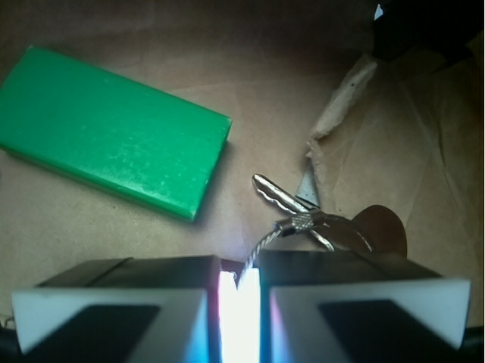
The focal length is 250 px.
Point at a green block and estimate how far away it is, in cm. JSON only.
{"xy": [111, 128], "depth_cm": 6.1}
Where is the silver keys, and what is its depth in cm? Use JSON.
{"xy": [319, 222], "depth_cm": 7.7}
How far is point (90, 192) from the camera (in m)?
0.07
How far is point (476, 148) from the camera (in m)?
0.08
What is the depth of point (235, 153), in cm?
8.0
